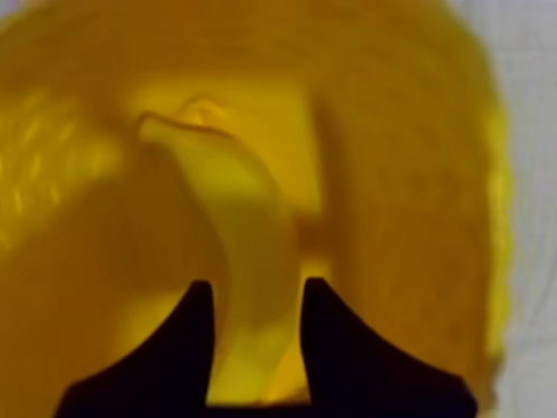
Q: The spot at (x=524, y=182) — depth?
A) 211 millimetres B) 340 millimetres
A: A)
Q: Tell me if the spot at (x=200, y=87) is beyond 300 millimetres from the camera.
A) No B) Yes
A: A)
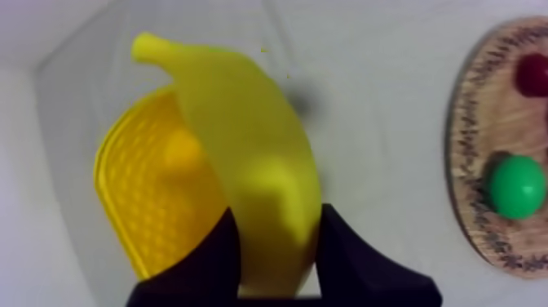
Q: The spot at (x=134, y=199) — depth?
A) 728 millimetres B) 1059 millimetres C) 500 millimetres D) 344 millimetres
A: D)
Q: Tell me if the spot at (x=7, y=140) is beyond 300 millimetres from the camera.
A) Yes B) No
A: A)
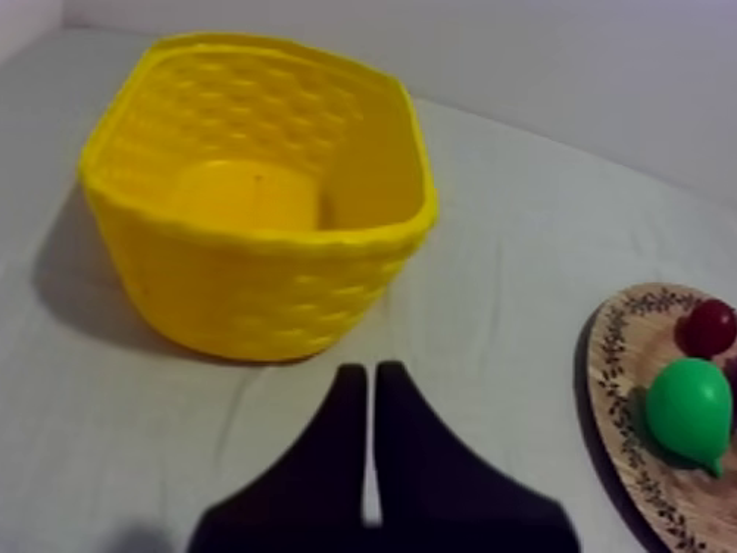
Q: The spot at (x=595, y=169) — depth?
A) 444 millimetres B) 280 millimetres C) 706 millimetres D) 1121 millimetres
A: C)
Q: Tell me if the spot at (x=131, y=53) is beyond 320 millimetres from the camera.
A) No B) Yes
A: B)
